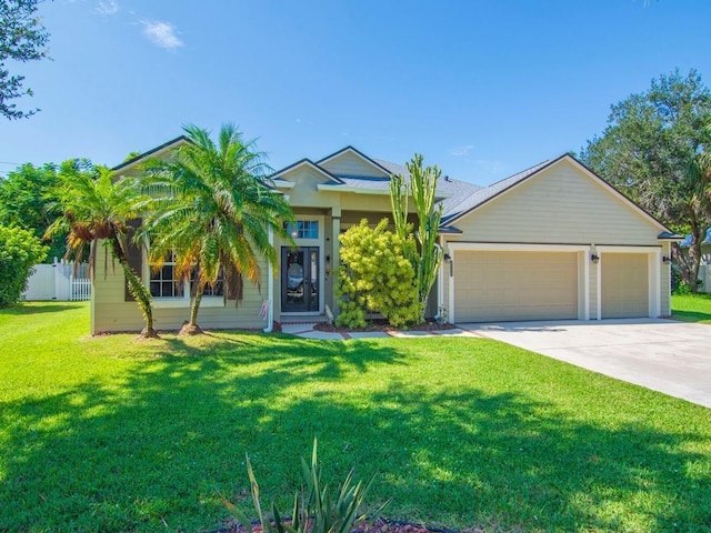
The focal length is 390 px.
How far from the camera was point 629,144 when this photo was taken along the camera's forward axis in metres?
25.7

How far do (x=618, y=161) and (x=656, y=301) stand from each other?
1671 cm

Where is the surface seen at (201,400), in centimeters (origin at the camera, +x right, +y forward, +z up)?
(-209, 528, -182)

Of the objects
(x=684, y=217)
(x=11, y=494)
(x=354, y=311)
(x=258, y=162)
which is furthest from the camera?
(x=684, y=217)

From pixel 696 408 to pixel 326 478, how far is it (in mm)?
5052

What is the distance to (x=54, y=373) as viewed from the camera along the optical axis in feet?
21.4

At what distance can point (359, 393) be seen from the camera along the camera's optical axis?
5570 millimetres

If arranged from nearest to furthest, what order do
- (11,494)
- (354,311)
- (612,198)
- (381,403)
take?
(11,494) → (381,403) → (354,311) → (612,198)

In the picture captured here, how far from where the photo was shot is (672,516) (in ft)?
9.35

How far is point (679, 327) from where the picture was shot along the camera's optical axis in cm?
1199

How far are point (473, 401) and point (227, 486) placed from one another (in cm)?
336

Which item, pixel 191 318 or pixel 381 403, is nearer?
pixel 381 403

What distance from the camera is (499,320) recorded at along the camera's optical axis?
13.1 metres

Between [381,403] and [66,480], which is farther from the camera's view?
[381,403]

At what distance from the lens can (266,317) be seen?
36.1ft

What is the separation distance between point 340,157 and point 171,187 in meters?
7.77

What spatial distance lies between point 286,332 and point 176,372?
411 cm

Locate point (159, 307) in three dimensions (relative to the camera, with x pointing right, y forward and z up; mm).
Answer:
(-5290, 10469, -1094)

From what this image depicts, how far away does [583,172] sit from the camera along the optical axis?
13586mm

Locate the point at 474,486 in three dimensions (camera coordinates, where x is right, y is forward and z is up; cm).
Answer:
(98, 319, -181)

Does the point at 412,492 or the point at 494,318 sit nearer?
the point at 412,492

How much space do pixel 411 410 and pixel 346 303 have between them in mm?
6656

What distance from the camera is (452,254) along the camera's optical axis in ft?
41.1
